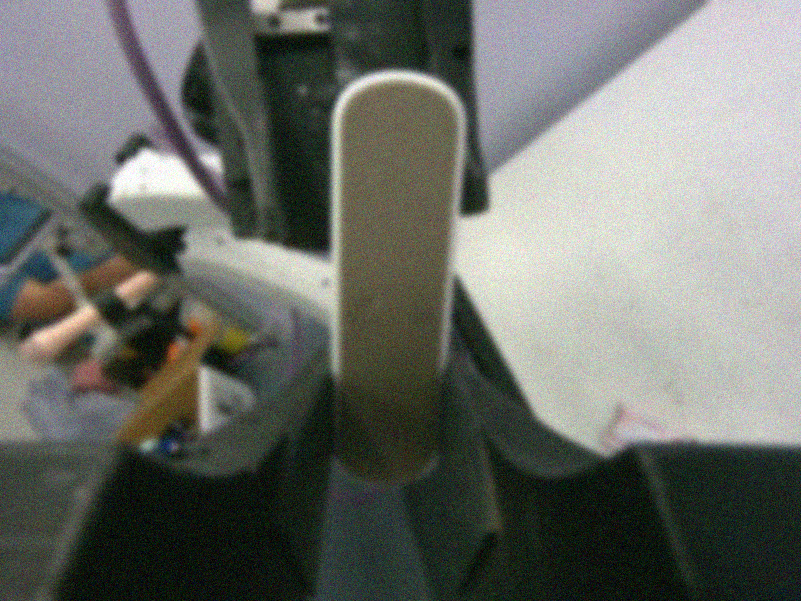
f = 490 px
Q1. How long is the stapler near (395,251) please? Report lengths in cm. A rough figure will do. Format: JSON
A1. {"answer_cm": 10}

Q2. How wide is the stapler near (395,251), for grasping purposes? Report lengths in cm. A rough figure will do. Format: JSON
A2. {"answer_cm": 3}

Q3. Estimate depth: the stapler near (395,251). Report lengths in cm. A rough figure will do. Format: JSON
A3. {"answer_cm": 11}

